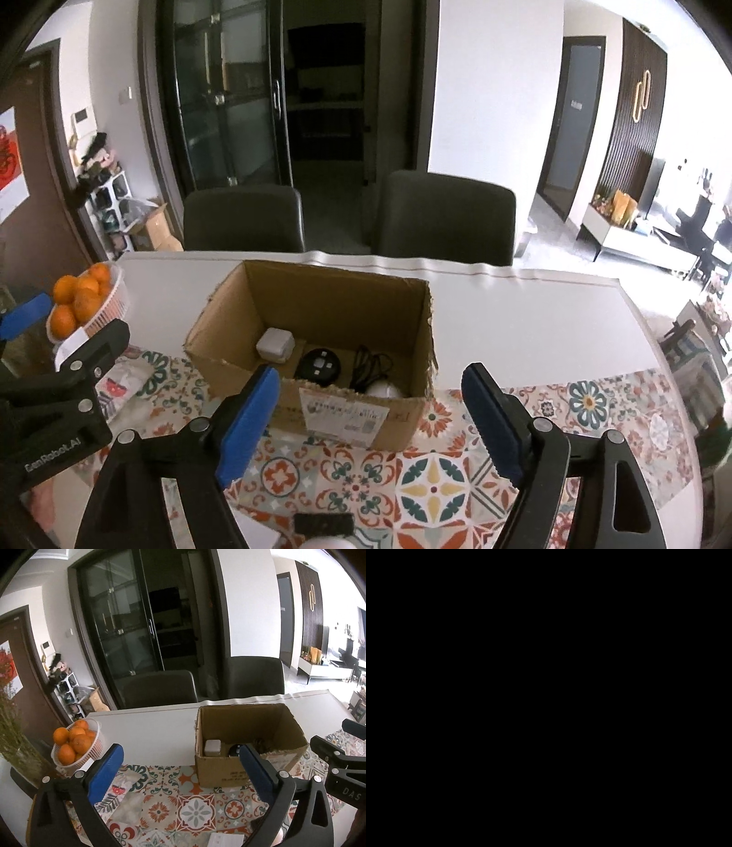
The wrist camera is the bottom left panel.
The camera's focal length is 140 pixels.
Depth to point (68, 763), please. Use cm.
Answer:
32.0 cm.
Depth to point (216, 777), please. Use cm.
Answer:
26.5 cm.
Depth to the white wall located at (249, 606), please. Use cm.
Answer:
95.9 cm.
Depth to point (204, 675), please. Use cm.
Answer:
167.0 cm.
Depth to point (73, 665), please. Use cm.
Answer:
134.6 cm.
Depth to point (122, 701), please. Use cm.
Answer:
180.3 cm.
